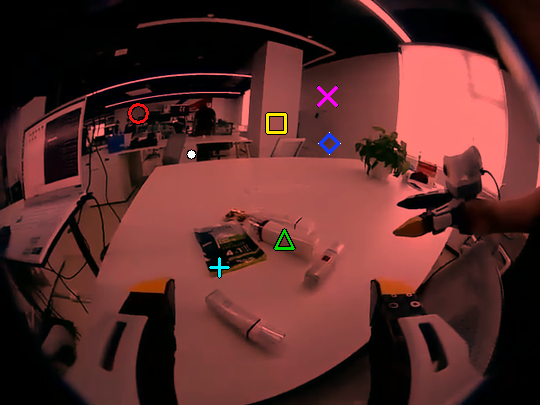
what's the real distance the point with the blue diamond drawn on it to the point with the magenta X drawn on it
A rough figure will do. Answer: Around 1.0 m.
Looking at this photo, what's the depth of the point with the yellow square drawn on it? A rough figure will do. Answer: The point with the yellow square drawn on it sits about 2.9 m away.
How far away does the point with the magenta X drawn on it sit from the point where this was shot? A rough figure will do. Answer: Looks like 3.0 m.
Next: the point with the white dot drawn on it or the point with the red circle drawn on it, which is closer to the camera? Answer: The point with the white dot drawn on it, I think.
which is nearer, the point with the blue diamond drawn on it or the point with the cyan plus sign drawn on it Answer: The point with the cyan plus sign drawn on it is nearer.
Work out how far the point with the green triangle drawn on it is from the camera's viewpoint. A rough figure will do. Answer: I'd estimate 0.4 m.
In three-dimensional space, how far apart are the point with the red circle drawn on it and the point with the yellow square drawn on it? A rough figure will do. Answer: They're about 5.3 m apart.
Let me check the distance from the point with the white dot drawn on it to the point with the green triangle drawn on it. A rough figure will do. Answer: Roughly 2.2 m.
